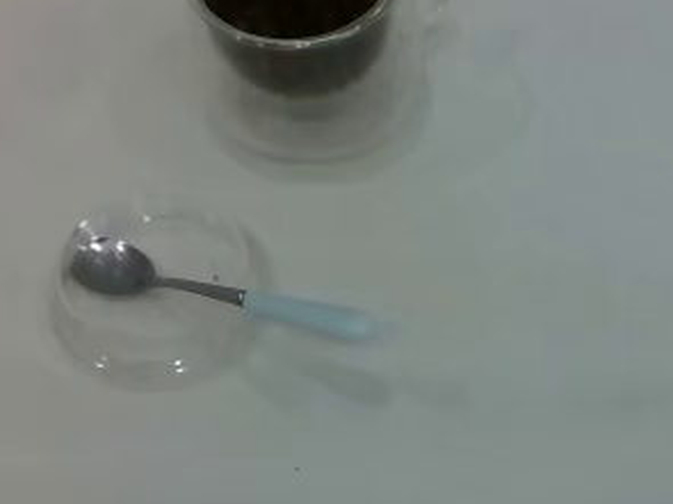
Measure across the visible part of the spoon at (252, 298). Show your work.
Real span ≈ 12.8 cm
Edge pixels: (72, 259), (377, 326)
Apparent span = √((377 − 72)² + (326 − 259)²) = 312 px
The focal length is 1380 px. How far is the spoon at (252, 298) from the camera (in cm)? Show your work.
Depth = focal length × real span ÷ apparent span = 1380 × 12.8 ÷ 312 = 56.6 cm
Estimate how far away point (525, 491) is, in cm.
52.3
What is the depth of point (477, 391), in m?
0.546
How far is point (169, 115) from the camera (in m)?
0.619
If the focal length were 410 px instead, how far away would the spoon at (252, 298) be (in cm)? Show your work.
Depth = focal length × real span ÷ apparent span = 410 × 12.8 ÷ 312 = 16.8 cm
